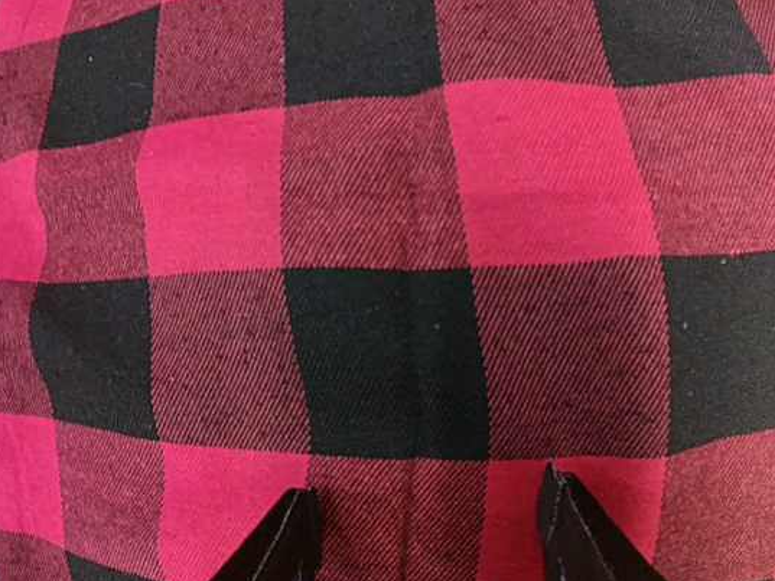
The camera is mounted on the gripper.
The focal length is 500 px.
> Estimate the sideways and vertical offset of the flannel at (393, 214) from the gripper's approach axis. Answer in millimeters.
left by 6, up by 50
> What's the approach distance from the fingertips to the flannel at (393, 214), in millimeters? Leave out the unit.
38
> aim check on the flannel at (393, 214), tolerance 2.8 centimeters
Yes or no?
No.
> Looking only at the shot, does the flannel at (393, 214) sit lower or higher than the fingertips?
Higher.
